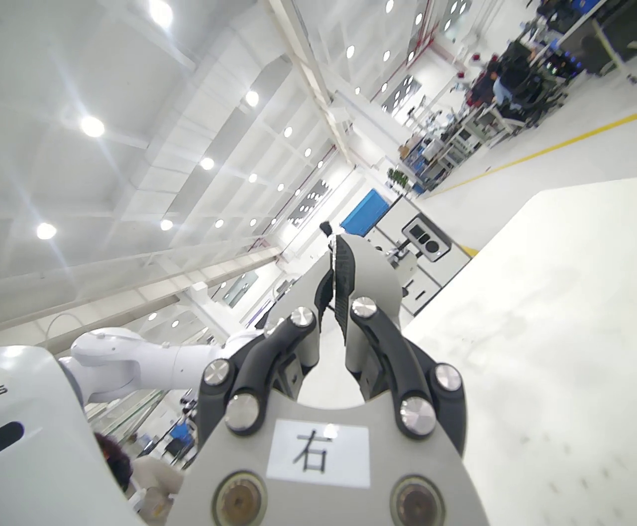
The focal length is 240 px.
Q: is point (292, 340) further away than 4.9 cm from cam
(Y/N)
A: Y.
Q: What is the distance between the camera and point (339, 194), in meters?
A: 6.119 m.
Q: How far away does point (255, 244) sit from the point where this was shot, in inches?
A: 258.0 in.
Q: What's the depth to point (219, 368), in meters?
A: 0.068 m.
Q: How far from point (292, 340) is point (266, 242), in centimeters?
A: 666.8 cm.
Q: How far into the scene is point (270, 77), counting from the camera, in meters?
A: 3.688 m.
